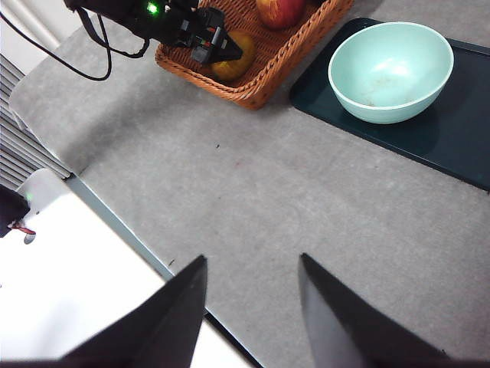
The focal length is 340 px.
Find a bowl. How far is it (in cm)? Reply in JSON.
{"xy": [392, 68], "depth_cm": 40.7}
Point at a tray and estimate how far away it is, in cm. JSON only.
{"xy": [446, 138], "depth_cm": 35.7}
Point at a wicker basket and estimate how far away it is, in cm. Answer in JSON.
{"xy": [253, 91], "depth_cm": 39.3}
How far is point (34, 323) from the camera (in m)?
0.407
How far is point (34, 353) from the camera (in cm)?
38.8
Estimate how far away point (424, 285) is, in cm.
30.4
